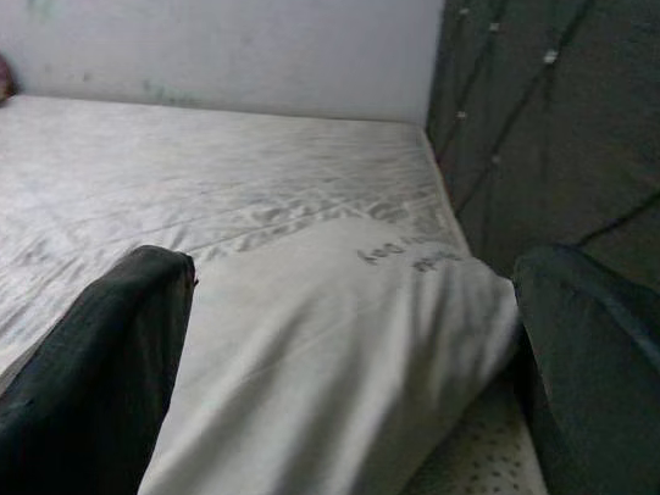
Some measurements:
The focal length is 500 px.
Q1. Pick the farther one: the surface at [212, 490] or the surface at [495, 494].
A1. The surface at [495, 494]

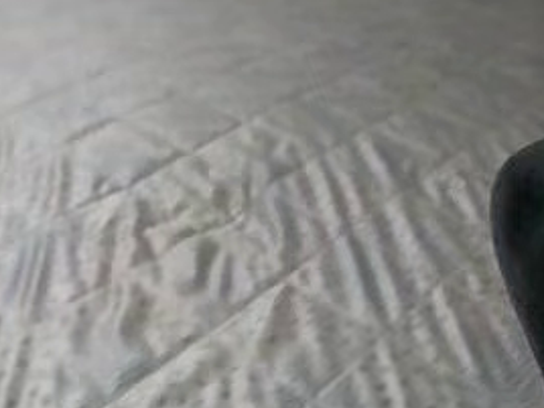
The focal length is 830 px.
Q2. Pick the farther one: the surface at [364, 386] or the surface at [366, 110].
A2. The surface at [366, 110]

